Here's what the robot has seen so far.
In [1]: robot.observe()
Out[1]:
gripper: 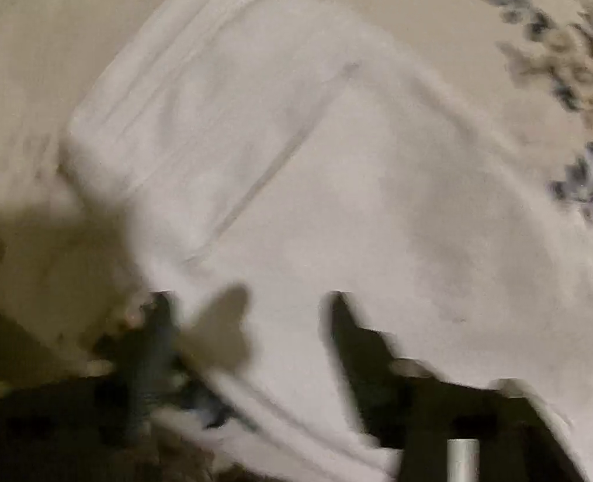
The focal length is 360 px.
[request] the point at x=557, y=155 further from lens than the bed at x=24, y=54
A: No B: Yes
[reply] B: Yes
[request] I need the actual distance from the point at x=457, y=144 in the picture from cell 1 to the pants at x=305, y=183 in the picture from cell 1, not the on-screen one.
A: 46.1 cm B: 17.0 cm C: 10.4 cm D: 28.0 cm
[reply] C: 10.4 cm
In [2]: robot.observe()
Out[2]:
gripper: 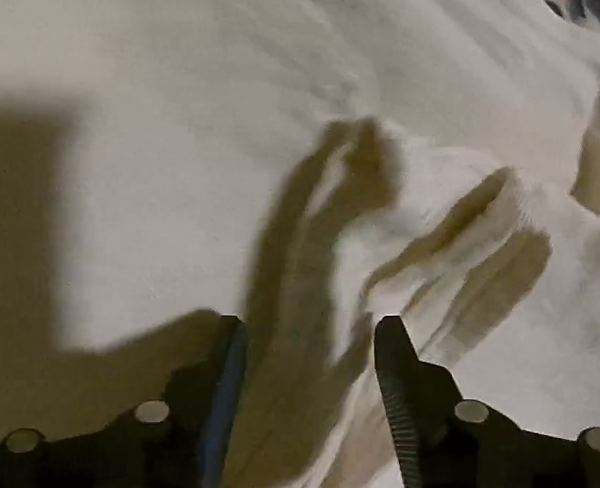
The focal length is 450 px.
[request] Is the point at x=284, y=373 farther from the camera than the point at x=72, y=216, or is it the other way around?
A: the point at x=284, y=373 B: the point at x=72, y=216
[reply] A: the point at x=284, y=373
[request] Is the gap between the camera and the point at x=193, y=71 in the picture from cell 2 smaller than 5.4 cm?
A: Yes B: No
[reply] B: No
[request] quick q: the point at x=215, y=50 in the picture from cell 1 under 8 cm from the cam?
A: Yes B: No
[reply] B: No
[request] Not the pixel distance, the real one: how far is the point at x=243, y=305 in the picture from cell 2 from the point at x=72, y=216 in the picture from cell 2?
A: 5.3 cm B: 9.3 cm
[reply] A: 5.3 cm
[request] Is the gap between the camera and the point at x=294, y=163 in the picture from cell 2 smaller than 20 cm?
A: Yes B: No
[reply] A: Yes
